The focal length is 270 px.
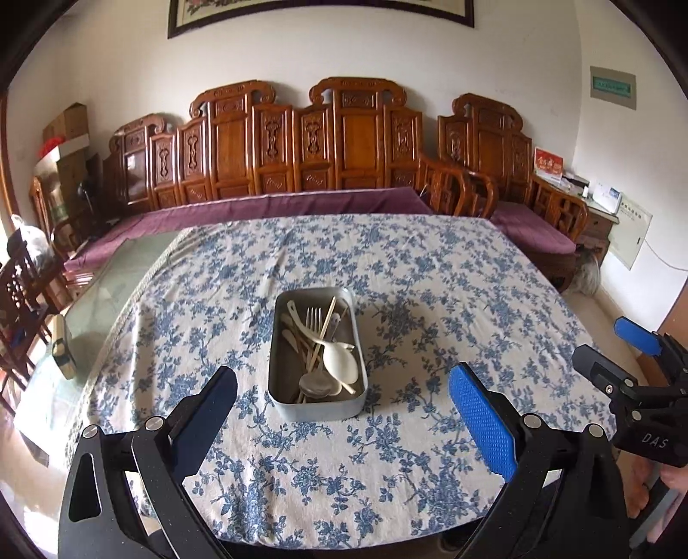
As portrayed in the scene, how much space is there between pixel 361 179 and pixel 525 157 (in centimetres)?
112.8

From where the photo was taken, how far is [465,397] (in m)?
0.096

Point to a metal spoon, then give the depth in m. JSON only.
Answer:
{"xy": [317, 384], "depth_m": 0.332}

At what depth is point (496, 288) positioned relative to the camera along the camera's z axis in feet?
1.749

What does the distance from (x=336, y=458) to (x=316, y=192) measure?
4.191 feet

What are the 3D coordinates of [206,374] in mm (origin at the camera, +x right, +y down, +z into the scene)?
(-217, 129, 363)

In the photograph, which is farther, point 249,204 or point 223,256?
point 249,204

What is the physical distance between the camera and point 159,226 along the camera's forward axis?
3.585 ft

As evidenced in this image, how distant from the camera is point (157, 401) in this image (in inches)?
12.35

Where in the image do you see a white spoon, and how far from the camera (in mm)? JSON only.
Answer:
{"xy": [341, 359], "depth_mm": 341}

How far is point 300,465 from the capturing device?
26.8cm

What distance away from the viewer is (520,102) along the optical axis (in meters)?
1.085

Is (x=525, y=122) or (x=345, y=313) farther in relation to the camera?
(x=525, y=122)

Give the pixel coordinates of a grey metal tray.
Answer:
(276, 344)

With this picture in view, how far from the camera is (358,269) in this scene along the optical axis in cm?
57.9

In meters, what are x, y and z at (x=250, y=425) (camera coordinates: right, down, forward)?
(-0.125, 0.178, 0.306)

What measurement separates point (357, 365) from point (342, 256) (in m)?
0.309

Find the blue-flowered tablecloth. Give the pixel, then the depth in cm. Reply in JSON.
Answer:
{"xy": [387, 275], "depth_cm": 56.4}

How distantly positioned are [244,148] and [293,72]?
513 millimetres

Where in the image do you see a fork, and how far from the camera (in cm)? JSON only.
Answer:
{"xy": [313, 318], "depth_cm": 42.4}

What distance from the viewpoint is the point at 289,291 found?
0.438 m

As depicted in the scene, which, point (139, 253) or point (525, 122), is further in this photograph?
point (525, 122)
